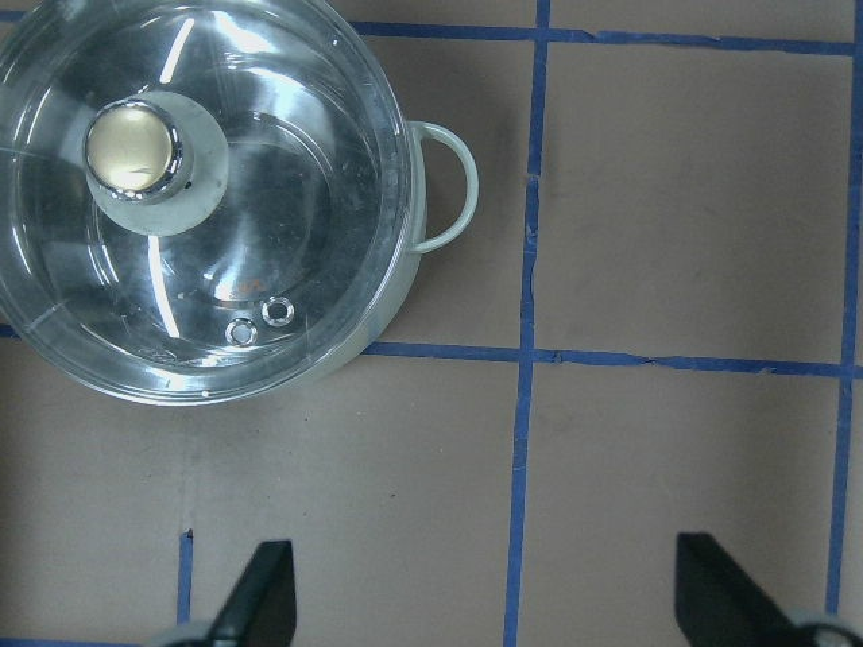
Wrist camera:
1. Compute the distance along the gripper's forward axis from the finger tips to the lid at x=205, y=161. Measure in inches.
I'd say 5.9 inches.
2. What's the vertical misalignment between the gripper heading and the lid at x=205, y=161, seen in the wrist cam? Measure in inches.
Roughly 4.8 inches up.
3. Figure out whether the lid at x=205, y=161 lies left or right of the hand.
I'd say left.
